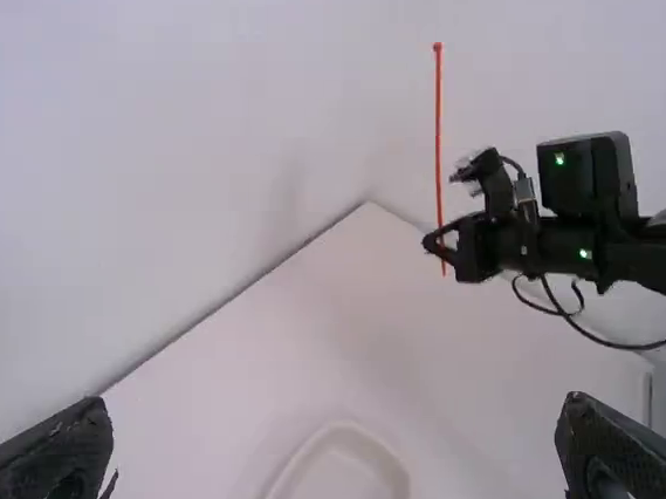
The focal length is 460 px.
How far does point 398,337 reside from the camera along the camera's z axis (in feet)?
2.569

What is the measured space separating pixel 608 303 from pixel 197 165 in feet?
2.709

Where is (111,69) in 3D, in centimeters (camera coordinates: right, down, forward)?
(-18.9, -15.4, 38.8)

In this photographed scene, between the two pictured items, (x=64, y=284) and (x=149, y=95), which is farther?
(x=64, y=284)

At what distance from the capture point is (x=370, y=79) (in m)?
0.801

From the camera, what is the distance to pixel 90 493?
86mm

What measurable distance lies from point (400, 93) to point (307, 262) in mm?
404

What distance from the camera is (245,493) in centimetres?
53.3

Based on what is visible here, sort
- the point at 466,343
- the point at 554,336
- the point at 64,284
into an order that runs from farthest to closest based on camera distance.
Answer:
the point at 554,336
the point at 466,343
the point at 64,284

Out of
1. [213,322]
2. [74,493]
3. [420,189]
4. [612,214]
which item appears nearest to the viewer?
[74,493]

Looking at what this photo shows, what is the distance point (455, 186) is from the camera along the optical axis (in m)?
0.981

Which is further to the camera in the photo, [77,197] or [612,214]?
[77,197]

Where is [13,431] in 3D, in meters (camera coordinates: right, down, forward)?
(-0.360, 0.205, 0.509)

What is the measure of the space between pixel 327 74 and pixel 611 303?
70.9 centimetres

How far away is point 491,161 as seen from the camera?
1.524 ft

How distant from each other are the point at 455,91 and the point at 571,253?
0.594 metres

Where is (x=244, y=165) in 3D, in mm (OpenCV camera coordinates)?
(-121, -114, 623)

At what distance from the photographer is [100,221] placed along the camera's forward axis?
464 mm

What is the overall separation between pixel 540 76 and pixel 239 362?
0.703 metres

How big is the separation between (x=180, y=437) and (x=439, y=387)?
392 millimetres

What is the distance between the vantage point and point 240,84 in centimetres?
53.4

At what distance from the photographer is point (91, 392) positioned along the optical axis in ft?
1.940

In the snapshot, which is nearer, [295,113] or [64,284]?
[64,284]
